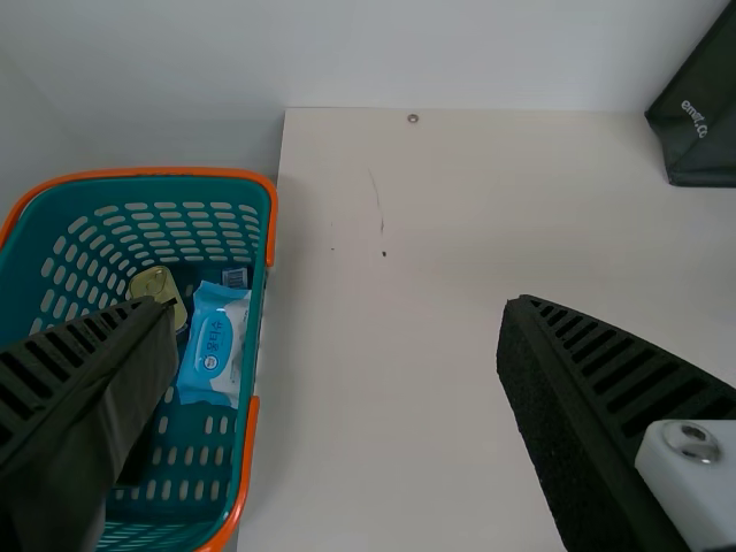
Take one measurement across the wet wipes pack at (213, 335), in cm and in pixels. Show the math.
Actual size ≈ 14.3 cm
Opposite edges: (206, 402), (219, 285)
Apparent size = √((219 - 206)² + (402 - 285)²) = 118 px
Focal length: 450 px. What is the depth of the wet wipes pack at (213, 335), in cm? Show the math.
Depth = focal length · actual size / apparent size = 450 · 14.3 / 118 = 54.5 cm
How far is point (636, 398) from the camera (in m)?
0.077
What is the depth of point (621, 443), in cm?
6.9
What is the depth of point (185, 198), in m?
0.520
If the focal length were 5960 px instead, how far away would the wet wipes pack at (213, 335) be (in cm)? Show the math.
Depth = focal length · actual size / apparent size = 5960 · 14.3 / 118 = 722.3 cm
